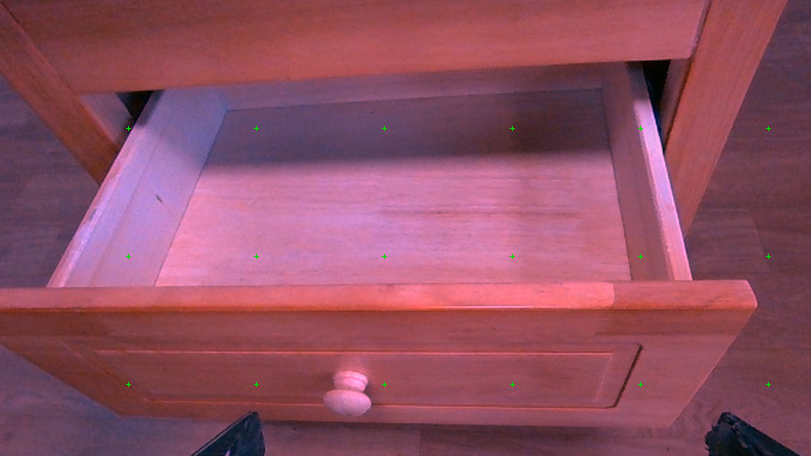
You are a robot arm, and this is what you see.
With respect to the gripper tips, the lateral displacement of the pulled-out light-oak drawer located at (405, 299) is 2.0 centimeters left.
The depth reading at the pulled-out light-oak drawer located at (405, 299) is 23.6 centimeters.
